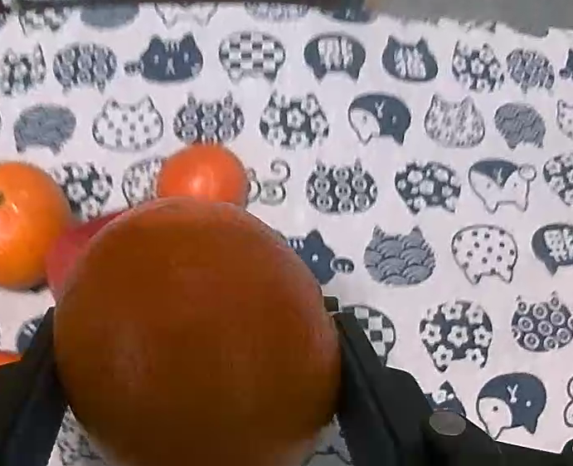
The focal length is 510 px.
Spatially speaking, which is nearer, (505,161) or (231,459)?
(231,459)

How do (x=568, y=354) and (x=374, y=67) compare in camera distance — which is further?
(x=374, y=67)

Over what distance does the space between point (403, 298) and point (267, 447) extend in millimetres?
189

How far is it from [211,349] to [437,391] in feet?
0.63

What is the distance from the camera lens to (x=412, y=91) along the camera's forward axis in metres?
0.31

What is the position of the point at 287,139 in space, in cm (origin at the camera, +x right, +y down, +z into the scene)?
(0.1, -5.4, 29.5)

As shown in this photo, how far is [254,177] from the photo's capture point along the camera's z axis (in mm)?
285

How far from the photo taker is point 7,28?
0.29 metres

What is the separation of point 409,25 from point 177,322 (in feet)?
0.99

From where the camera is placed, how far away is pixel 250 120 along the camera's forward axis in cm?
29.8

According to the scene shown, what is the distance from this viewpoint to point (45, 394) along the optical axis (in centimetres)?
8.5

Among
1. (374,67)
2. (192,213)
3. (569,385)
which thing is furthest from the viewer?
(374,67)

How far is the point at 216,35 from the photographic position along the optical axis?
11.99 inches

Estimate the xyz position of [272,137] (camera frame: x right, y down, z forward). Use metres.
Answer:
(-0.008, -0.055, 0.295)

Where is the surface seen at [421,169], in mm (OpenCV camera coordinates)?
(81, -36, 297)

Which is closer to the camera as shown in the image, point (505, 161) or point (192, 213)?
point (192, 213)

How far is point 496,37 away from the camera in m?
0.33

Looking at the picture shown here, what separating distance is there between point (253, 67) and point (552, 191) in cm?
20.6

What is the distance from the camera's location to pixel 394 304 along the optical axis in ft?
0.85

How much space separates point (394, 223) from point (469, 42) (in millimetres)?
148

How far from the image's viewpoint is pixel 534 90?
0.32 metres

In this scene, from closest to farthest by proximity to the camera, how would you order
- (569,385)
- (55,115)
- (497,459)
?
1. (497,459)
2. (569,385)
3. (55,115)

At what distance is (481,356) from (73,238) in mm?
205
